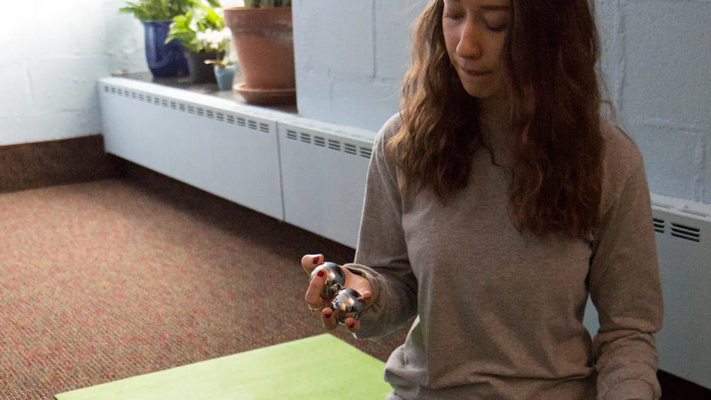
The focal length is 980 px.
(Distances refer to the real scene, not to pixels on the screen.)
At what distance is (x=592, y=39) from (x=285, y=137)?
1.76 metres

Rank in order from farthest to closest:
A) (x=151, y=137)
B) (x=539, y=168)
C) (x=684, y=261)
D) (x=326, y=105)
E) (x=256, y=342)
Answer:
(x=151, y=137)
(x=326, y=105)
(x=256, y=342)
(x=684, y=261)
(x=539, y=168)

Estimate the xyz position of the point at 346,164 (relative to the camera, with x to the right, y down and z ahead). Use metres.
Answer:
(-0.02, -0.10, 2.64)

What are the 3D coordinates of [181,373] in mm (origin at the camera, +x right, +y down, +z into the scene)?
(-380, 380, 2158)

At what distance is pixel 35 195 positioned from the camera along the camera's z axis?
3.96m

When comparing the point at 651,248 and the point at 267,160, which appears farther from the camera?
the point at 267,160

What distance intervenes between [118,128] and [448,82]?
2953mm

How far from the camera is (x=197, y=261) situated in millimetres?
2988

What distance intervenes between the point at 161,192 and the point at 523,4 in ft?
9.77

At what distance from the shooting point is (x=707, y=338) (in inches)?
67.1

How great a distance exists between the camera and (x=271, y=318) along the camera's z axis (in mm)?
2492

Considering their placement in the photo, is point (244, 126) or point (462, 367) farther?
point (244, 126)

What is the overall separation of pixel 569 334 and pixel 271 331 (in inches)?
50.1

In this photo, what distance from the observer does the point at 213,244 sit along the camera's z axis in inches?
125

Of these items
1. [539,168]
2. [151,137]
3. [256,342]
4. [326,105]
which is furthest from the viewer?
[151,137]

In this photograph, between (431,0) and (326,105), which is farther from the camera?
(326,105)

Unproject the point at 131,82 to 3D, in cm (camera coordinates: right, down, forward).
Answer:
(-89, -47, 392)

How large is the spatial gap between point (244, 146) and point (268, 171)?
16cm

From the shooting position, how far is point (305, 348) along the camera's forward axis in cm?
228

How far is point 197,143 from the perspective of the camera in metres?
3.44

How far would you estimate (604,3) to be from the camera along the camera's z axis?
1.90 metres

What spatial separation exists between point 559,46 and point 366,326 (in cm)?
43

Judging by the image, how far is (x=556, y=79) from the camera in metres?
1.19
